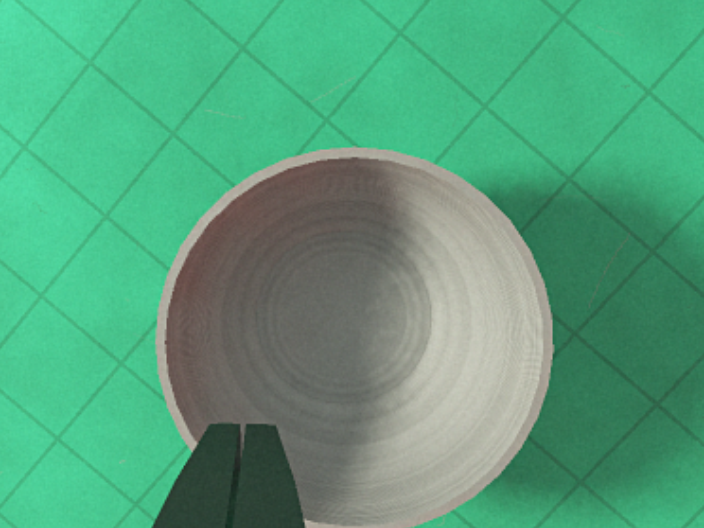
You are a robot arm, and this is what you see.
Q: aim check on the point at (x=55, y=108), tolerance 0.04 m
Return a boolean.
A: false
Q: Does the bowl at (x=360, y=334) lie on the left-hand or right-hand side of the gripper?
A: right
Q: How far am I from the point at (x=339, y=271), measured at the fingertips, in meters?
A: about 0.13 m
